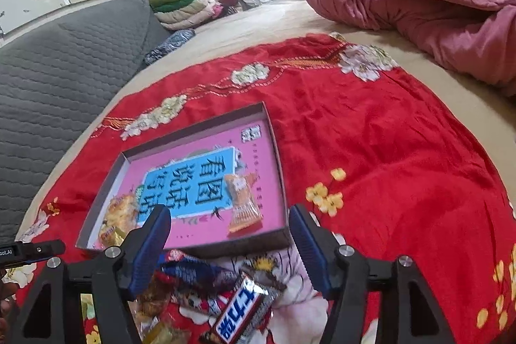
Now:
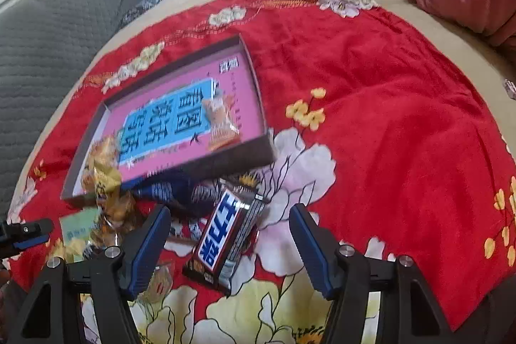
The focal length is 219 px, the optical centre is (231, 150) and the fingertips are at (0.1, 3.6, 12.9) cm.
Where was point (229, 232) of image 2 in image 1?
[247, 315]
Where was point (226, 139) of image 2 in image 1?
[247, 222]
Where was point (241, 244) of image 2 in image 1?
[256, 324]
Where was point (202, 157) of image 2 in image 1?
[224, 240]
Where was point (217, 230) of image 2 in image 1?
[236, 312]
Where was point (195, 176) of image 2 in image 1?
[215, 253]
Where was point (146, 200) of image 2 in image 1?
[169, 276]
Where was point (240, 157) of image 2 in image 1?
[260, 240]
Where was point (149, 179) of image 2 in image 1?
[174, 261]
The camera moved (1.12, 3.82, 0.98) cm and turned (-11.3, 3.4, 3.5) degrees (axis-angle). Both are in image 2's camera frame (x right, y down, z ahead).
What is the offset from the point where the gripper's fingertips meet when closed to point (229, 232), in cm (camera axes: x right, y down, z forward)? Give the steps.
In image 1: (247, 315)
Lens distortion: too large to triangulate
Depth by eye ≈ 14.1 cm
Right of the camera ≈ -0.1 cm
Down from the camera ≈ 5.6 cm
Offset = (right, down, depth) - fingertips = (-0.1, 5.6, 14.1) - (0.1, 3.6, 12.9) = (-0.2, 2.0, 1.2) cm
Between the fingers? no
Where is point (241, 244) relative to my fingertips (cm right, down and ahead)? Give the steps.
In image 1: (256, 324)
Lens distortion: too large to triangulate
Depth by eye ≈ 14.1 cm
Right of the camera ≈ 0.7 cm
Down from the camera ≈ 6.5 cm
Offset = (right, down, depth) - fingertips = (0.7, 6.5, 14.1) - (0.1, 3.6, 12.9) = (0.6, 2.9, 1.2) cm
Between the fingers? no
